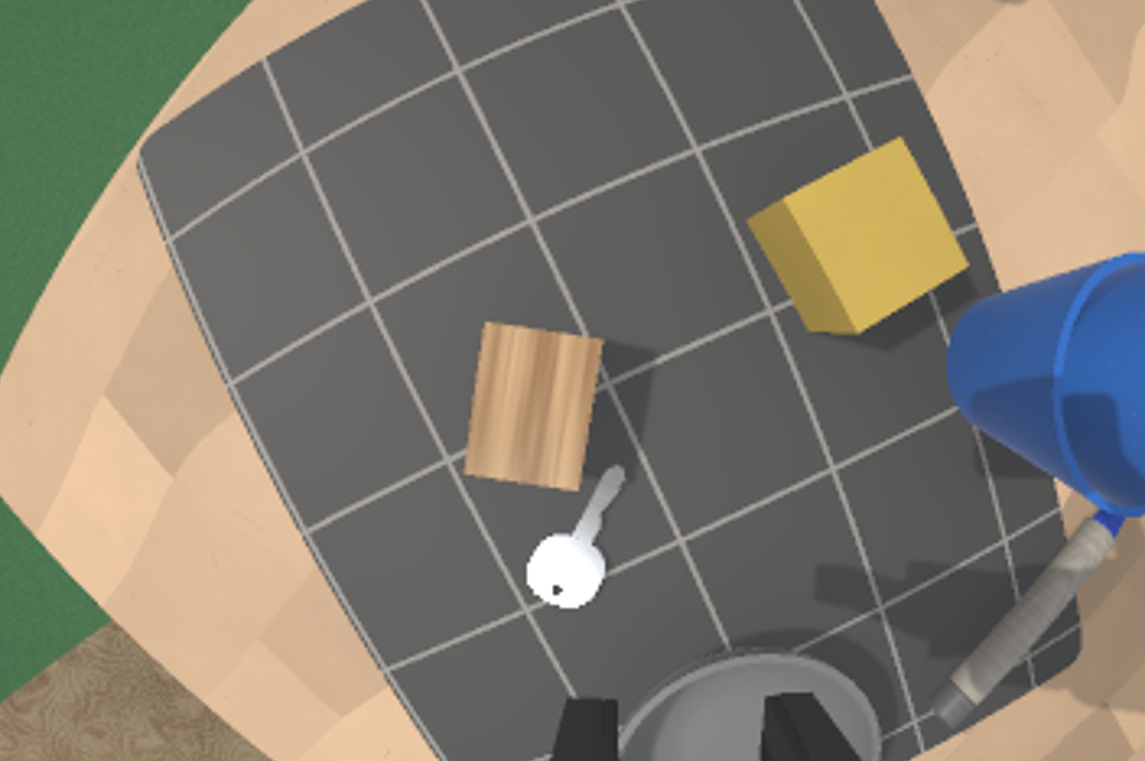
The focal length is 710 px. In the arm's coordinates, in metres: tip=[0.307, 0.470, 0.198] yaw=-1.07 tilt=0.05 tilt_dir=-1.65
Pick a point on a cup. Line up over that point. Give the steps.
Cup: at (1114, 378)
Going straight down, the gripper lands at: (630, 523)
Error right in the picture ≈ 0.166 m
Error up in the picture ≈ 0.056 m
Picture right, in the arm's axes = (cos(yaw), sin(yaw)) = (cos(-1.07), sin(-1.07)) = (0.480, -0.877)
Picture up, in the arm's axes = (-sin(yaw), cos(yaw)) = (0.877, 0.480)
Move = error right * picture right + error up * picture up = 0.166 * (0.480, -0.877) + 0.056 * (0.877, 0.480) = (0.129, -0.119) m
Target = tip + move = (0.307, 0.470) + (0.129, -0.119) = (0.436, 0.351) m
Length of the move = sqrt(0.129^2 + (-0.119)^2) = 0.176 m
Lined up before the move (within 0.02 m)? 0.176 >= 0.02, so no
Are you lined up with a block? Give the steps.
Block: at (531, 404)
Going straight down, the gripper lands at: (630, 523)
Error right in the picture ≈ -0.030 m
Error up in the picture ≈ 0.043 m
Picture right, in the arm's axes = (cos(yaw), sin(yaw)) = (cos(-1.07), sin(-1.07)) = (0.480, -0.877)
Picture up, in the arm's axes = (-sin(yaw), cos(yaw)) = (0.877, 0.480)
Move = error right * picture right + error up * picture up = -0.030 * (0.480, -0.877) + 0.043 * (0.877, 0.480) = (0.023, 0.047) m
Target = tip + move = (0.307, 0.470) + (0.023, 0.047) = (0.330, 0.517) m
Length of the move = sqrt(0.023^2 + 0.047^2) = 0.052 m
Lined up (within 0.02 m)? 0.052 >= 0.02, so no
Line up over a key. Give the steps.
Key: at (574, 551)
Going straight down, the gripper lands at: (630, 523)
Error right in the picture ≈ -0.018 m
Error up in the picture ≈ -0.008 m
Picture right, in the arm's axes = (cos(yaw), sin(yaw)) = (cos(-1.07), sin(-1.07)) = (0.480, -0.877)
Picture up, in the arm's axes = (-sin(yaw), cos(yaw)) = (0.877, 0.480)
Move = error right * picture right + error up * picture up = -0.018 * (0.480, -0.877) + (-0.008) * (0.877, 0.480) = (-0.016, 0.012) m
Target = tip + move = (0.307, 0.470) + (-0.016, 0.012) = (0.291, 0.482) m
Length of the move = sqrt((-0.016)^2 + 0.012^2) = 0.02000 m
Lined up before the move (within 0.02 m)? 0.02000 >= 0.02, so no
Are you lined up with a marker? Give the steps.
Marker: at (1026, 619)
Going straight down, the gripper lands at: (630, 523)
Error right in the picture ≈ 0.154 m
Error up in the picture ≈ -0.039 m
Picture right, in the arm's axes = (cos(yaw), sin(yaw)) = (cos(-1.07), sin(-1.07)) = (0.480, -0.877)
Picture up, in the arm's axes = (-sin(yaw), cos(yaw)) = (0.877, 0.480)
Move = error right * picture right + error up * picture up = 0.154 * (0.480, -0.877) + (-0.039) * (0.877, 0.480) = (0.040, -0.154) m
Target = tip + move = (0.307, 0.470) + (0.040, -0.154) = (0.347, 0.316) m
Length of the move = sqrt(0.040^2 + (-0.154)^2) = 0.159 m
Lined up (within 0.02 m)? 0.159 >= 0.02, so no
